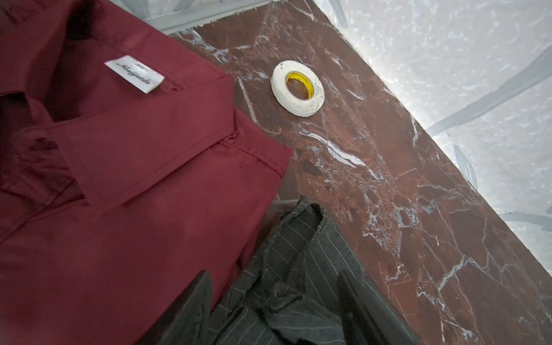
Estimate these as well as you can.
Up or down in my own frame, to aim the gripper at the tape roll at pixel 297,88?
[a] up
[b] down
[a]
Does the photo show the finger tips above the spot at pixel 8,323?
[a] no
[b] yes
[b]
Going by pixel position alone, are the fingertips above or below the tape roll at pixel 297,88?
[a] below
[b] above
[a]
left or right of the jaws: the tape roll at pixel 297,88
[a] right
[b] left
[a]
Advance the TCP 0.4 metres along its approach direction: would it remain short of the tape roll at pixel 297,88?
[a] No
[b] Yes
[a]
